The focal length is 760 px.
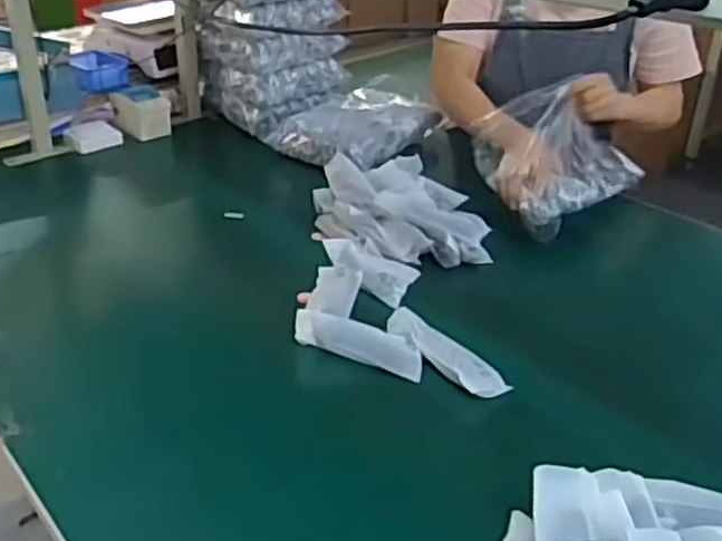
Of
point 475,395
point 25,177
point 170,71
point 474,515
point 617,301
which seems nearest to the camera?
point 474,515

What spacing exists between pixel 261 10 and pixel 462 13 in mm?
365

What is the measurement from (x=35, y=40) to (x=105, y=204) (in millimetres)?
339

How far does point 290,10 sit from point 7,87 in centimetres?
55.3

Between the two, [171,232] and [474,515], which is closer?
[474,515]

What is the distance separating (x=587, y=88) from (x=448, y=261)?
1.237 ft

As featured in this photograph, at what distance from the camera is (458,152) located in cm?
154.5

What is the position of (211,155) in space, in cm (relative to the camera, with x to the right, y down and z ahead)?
(-32.0, -24.5, 159.0)

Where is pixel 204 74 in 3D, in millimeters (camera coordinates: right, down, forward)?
(-332, -417, 1574)

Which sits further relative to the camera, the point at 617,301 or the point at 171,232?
the point at 171,232

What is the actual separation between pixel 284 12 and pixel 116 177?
18.12 inches

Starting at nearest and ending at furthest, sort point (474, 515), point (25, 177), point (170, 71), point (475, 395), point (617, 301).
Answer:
point (474, 515) → point (475, 395) → point (617, 301) → point (25, 177) → point (170, 71)

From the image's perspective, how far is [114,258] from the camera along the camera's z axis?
59.08 inches

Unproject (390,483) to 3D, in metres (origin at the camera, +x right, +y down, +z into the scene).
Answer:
(0.030, 0.238, 0.877)

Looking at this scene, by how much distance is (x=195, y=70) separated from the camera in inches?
61.03

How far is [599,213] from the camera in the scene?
134.8 centimetres

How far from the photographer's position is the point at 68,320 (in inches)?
58.10

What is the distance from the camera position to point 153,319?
1526 millimetres

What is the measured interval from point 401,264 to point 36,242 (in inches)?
31.41

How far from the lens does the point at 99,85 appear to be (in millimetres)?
1516

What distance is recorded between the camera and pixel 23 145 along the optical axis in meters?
1.395

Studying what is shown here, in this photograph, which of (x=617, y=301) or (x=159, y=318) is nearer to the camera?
(x=617, y=301)

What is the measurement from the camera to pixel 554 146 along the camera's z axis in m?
1.239
